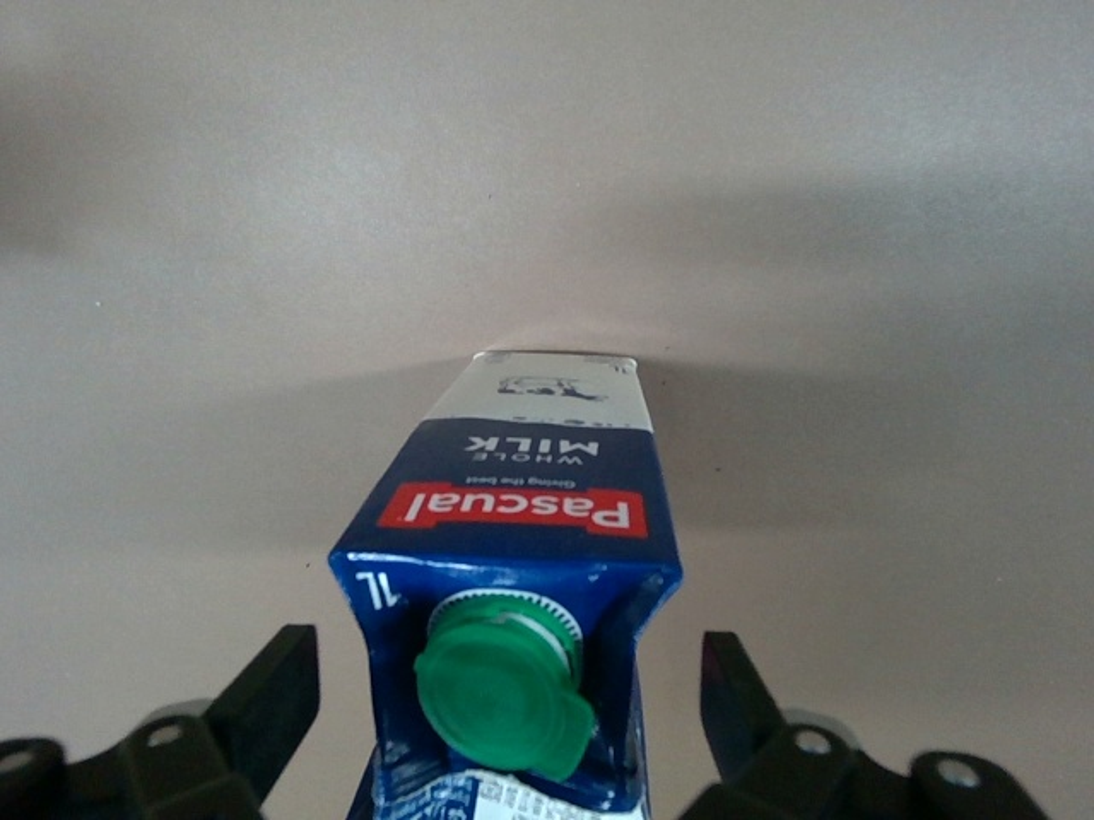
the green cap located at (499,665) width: 31 mm
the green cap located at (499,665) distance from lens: 119 mm
